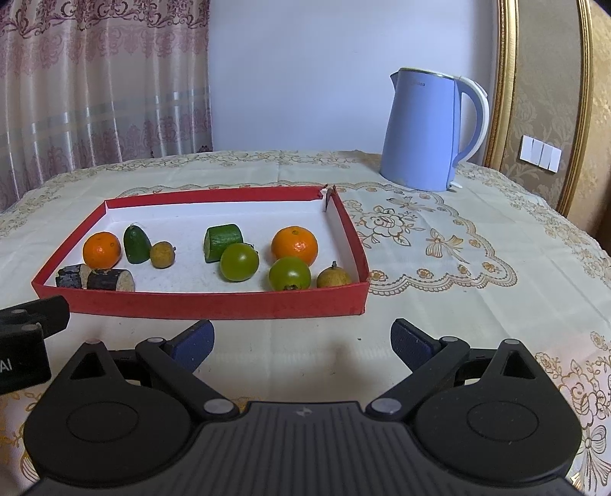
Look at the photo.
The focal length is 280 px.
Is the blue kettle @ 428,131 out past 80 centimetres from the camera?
no
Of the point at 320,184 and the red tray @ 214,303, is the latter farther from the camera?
no
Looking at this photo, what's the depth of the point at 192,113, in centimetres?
117.7 centimetres
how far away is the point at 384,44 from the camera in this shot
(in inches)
32.7 inches
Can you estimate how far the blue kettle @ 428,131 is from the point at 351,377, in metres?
0.443 metres
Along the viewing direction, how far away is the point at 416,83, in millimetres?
408 millimetres
